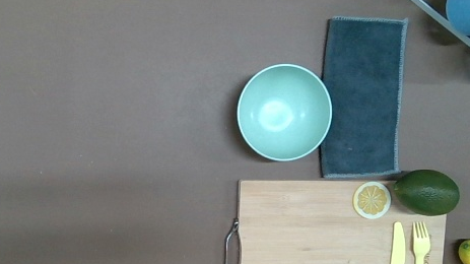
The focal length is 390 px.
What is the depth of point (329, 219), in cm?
60.1
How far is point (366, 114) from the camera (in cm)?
59.5
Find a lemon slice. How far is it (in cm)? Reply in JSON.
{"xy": [373, 199], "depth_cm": 59.8}
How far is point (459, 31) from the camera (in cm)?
55.4
